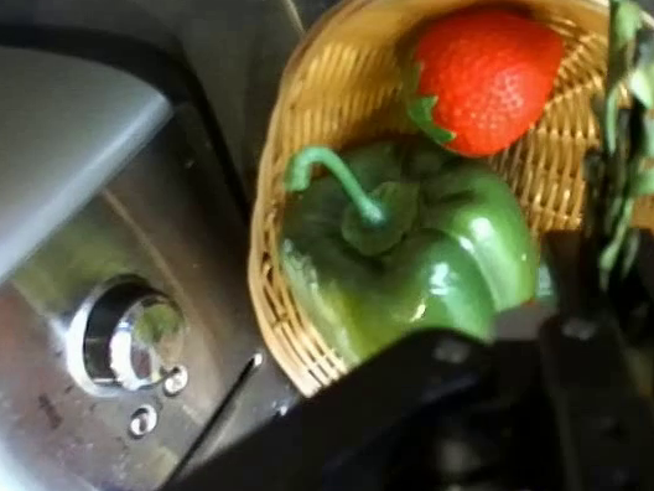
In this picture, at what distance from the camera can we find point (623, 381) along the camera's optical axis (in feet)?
0.358

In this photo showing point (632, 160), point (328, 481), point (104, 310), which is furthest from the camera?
point (104, 310)

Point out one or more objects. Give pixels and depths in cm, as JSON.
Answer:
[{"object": "green pepper", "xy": [422, 236], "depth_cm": 28.2}]

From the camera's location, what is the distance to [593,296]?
139 mm

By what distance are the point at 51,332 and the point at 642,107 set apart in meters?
0.209

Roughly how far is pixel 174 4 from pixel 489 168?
0.138 meters

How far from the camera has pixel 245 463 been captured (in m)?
0.101

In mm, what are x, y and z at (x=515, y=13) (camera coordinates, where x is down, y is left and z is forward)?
(-74, -60, 282)

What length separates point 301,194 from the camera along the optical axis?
0.999ft

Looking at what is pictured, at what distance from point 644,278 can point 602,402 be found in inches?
1.93

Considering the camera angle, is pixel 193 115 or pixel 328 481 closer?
pixel 328 481

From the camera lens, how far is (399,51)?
1.003 feet

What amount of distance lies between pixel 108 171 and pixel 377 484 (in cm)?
21.6

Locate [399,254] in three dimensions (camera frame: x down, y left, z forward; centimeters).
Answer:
(0.3, -2.3, 28.1)

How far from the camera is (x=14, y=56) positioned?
333 millimetres

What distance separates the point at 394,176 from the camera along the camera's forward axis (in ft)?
0.994

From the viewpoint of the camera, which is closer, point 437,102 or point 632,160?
point 632,160

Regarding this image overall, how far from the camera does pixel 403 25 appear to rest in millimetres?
294
